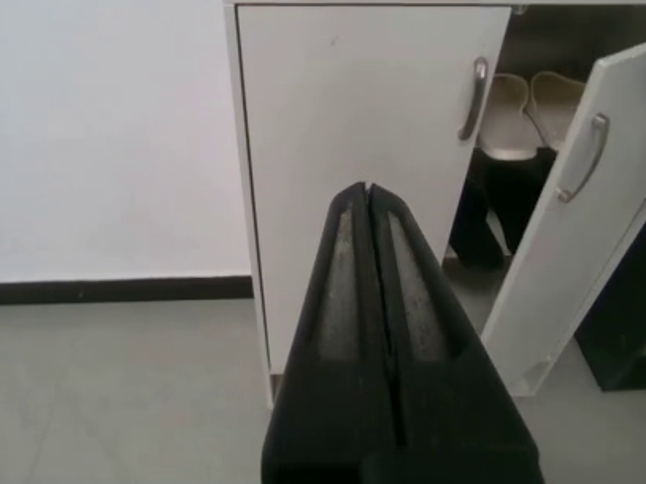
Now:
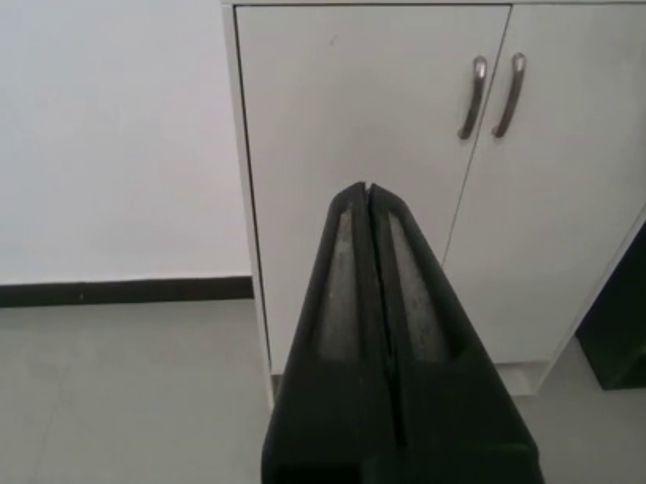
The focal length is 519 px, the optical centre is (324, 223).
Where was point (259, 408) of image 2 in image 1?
[258, 408]
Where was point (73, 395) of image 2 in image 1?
[72, 394]
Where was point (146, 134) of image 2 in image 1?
[147, 133]
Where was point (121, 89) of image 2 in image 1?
[122, 88]
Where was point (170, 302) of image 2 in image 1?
[169, 301]
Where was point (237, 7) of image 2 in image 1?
[239, 6]
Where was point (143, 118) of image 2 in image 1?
[144, 117]
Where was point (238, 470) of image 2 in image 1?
[237, 470]
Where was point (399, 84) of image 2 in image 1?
[399, 85]
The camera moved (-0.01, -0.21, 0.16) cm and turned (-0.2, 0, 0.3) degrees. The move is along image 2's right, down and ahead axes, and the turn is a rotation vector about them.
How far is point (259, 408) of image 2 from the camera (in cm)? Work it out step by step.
Same point in image 1: (258, 408)
Lens distortion: small
Corrected for the turn = (258, 408) rotated by (0.2, 0, -0.3) degrees = (259, 406)
Disparity in y = 406 - 408 = -2 px, too small to triangulate
Depth by eye ≈ 100.4 cm
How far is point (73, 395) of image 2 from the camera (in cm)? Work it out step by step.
Same point in image 1: (72, 394)
Lens distortion: small
Corrected for the turn = (72, 394) rotated by (0.2, 0, -0.3) degrees = (73, 393)
Disparity in y = 393 - 395 = -2 px, too small to triangulate
Depth by eye ≈ 101.0 cm
